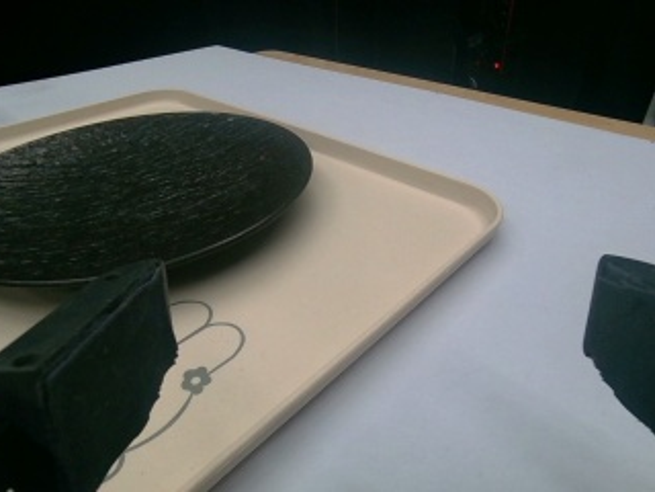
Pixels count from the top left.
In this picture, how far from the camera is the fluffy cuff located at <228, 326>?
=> No fluffy cuff in view, so I can't say.
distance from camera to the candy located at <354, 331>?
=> I can't answer that: there isn't a candy in the photo.
